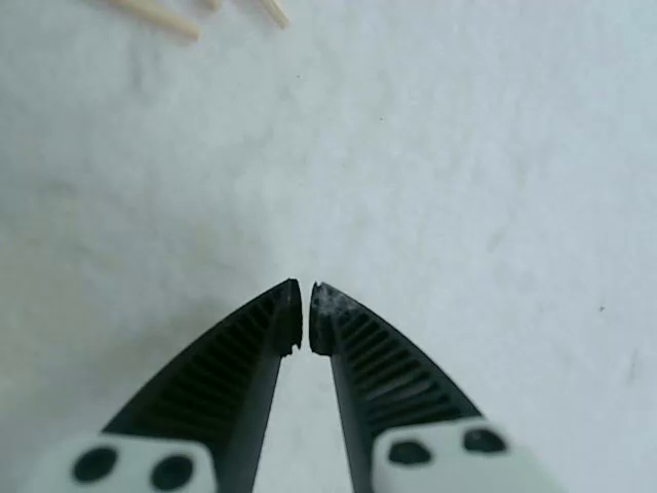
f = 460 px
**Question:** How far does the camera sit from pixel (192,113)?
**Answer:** ~16.1 cm.

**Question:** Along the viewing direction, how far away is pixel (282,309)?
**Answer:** ~12.2 cm.

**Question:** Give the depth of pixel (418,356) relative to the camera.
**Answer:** ~10.1 cm.

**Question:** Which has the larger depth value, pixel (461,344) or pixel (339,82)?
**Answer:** Pixel (461,344).

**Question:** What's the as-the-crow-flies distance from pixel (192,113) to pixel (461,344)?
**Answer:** ~14.9 cm.

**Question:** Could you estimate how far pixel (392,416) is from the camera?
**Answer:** ~8.7 cm.

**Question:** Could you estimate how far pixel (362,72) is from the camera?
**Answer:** ~18.7 cm.

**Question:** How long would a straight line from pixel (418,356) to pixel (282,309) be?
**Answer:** ~3.9 cm.

